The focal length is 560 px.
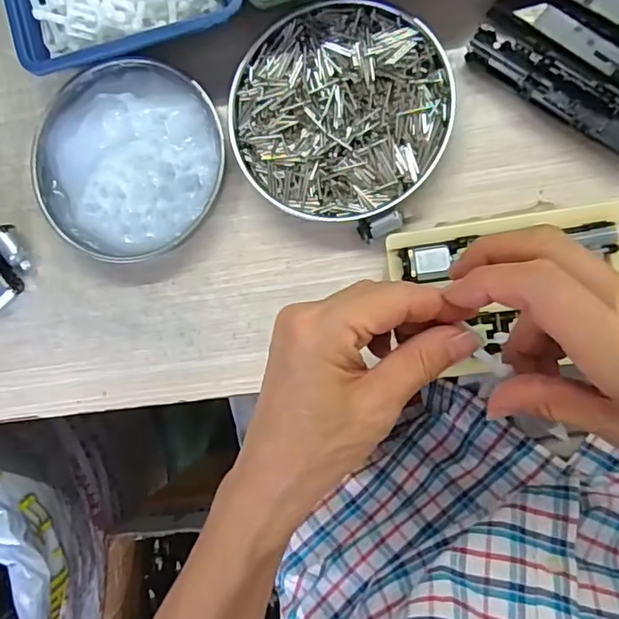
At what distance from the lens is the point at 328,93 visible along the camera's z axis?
13.78 inches

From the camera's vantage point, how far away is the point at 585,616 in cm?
33.0

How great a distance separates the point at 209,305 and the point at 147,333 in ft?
0.16

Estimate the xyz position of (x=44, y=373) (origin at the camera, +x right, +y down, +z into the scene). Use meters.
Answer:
(-0.190, 0.046, 0.393)

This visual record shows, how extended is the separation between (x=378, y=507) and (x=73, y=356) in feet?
0.89

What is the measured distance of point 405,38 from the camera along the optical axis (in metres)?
0.34

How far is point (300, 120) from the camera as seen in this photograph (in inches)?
13.84

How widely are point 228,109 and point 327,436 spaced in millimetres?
222

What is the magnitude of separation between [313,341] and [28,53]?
269mm

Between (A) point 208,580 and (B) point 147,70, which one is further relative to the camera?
(B) point 147,70

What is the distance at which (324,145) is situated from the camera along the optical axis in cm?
34.9

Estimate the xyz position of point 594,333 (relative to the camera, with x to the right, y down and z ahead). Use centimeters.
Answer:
(10.6, 0.9, 21.3)

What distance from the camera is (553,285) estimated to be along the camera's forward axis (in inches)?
8.57

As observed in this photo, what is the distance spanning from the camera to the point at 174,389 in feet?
1.25

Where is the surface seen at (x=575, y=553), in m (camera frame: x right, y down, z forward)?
(0.169, 0.155, 0.362)

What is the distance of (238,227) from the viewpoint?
0.38m

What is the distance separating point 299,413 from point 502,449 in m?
0.25

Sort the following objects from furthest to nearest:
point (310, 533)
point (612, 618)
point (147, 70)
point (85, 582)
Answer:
point (85, 582) > point (310, 533) > point (147, 70) > point (612, 618)

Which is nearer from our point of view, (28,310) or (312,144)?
(312,144)

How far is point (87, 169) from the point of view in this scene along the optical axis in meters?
0.37

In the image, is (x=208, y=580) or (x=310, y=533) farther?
(x=310, y=533)

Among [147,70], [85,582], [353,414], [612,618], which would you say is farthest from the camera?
[85,582]

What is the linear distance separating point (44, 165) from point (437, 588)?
37.4 centimetres
